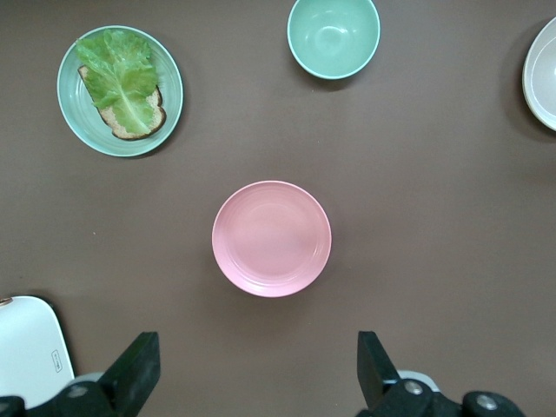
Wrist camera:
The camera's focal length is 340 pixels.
Distance between end-effector fingertips and the pink plate at (271, 230)?

Approx. 41.4 cm.

